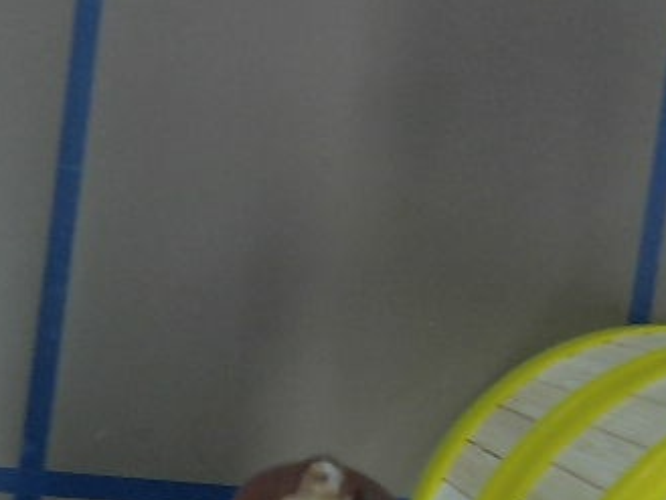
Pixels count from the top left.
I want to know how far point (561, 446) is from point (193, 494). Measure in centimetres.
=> 14.5 centimetres
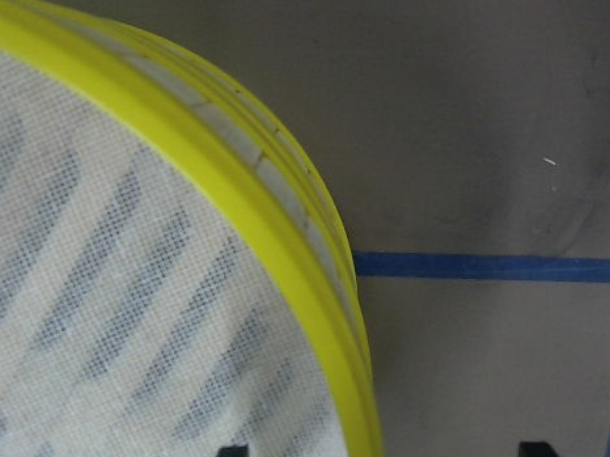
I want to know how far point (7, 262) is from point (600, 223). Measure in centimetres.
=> 19.9 centimetres
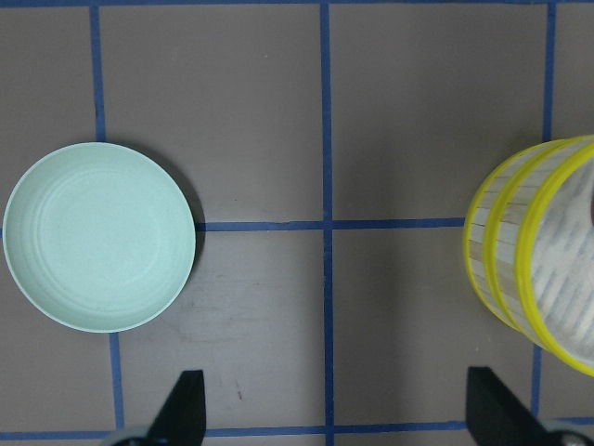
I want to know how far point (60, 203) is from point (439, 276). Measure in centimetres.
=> 42.3 centimetres
